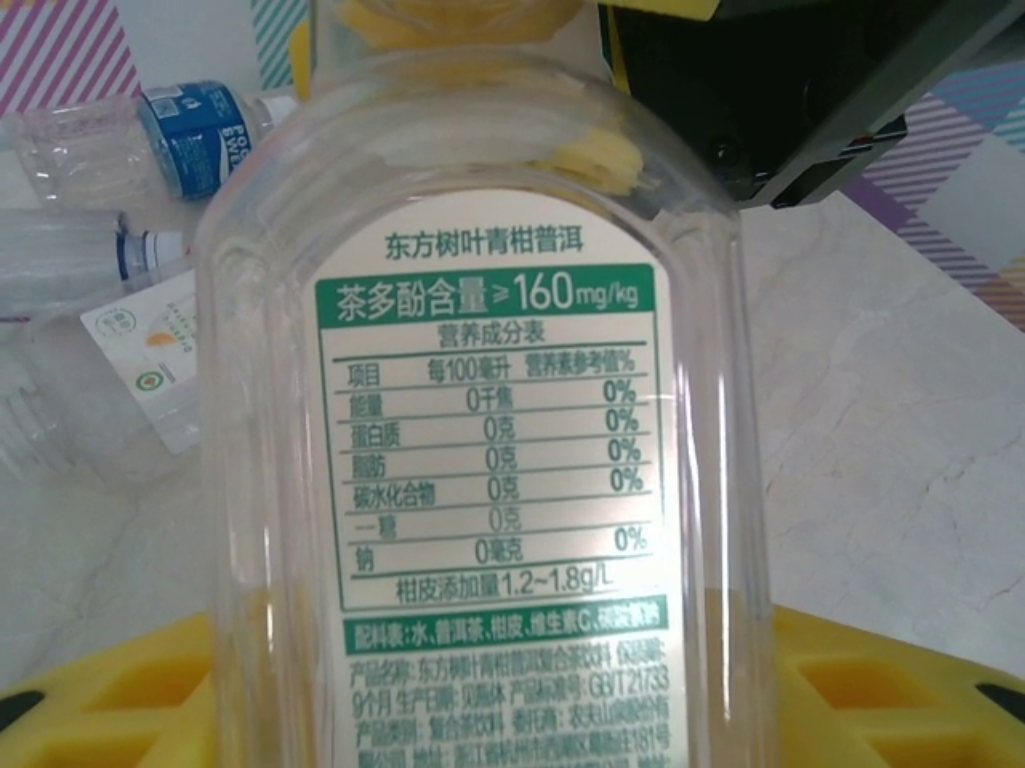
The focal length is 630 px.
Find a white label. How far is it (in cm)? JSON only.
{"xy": [144, 332], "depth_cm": 29.0}
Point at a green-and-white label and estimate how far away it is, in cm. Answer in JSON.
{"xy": [489, 327], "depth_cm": 6.2}
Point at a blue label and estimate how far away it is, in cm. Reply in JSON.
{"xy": [194, 120], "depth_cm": 36.3}
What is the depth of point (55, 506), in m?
0.288
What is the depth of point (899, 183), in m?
0.587
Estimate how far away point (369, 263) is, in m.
0.062
